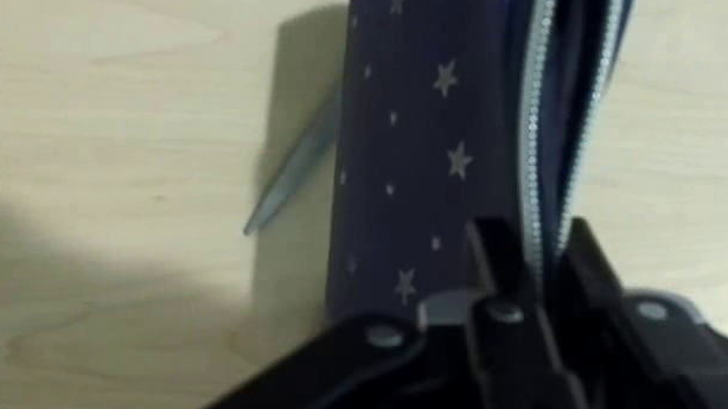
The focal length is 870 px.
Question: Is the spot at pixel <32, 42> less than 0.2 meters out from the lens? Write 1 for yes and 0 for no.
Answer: 0

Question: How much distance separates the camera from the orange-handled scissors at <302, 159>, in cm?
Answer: 37.6 centimeters, roughly.

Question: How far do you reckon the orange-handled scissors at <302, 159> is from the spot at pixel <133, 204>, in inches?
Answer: 2.9 inches or so.

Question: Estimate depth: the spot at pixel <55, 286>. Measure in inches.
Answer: That's 14.8 inches.

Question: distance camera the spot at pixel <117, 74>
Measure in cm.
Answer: Its depth is about 35.7 centimeters.

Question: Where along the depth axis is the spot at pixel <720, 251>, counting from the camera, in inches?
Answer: I'd say 16.3 inches.

